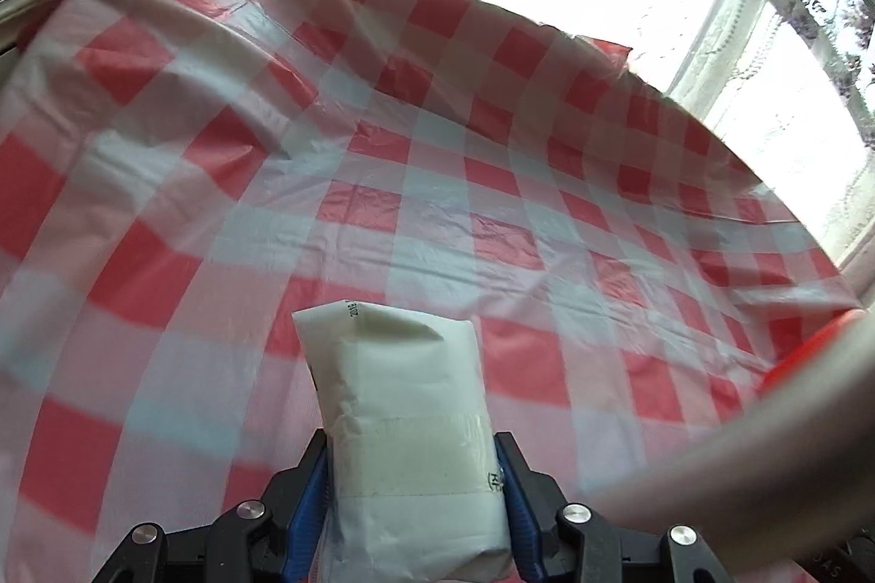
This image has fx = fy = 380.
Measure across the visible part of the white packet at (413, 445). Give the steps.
Actual size ≈ 4.3 cm
Opposite edges: (330, 453), (492, 439)
Size in pixels = sqrt((492 - 330)^2 + (453 - 439)^2) = 163 px
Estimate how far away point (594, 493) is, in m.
0.17
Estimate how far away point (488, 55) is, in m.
0.34
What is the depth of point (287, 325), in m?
0.18
